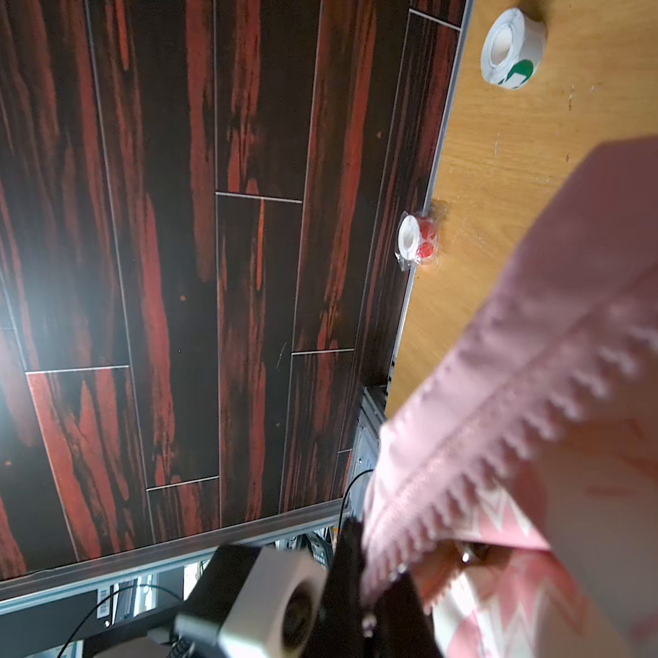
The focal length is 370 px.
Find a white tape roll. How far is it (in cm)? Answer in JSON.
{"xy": [513, 49], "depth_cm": 32.5}
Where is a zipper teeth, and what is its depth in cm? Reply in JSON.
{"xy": [403, 549], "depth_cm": 7.1}
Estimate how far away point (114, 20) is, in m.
0.36
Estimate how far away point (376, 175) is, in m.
0.53
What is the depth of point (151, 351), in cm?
51.3
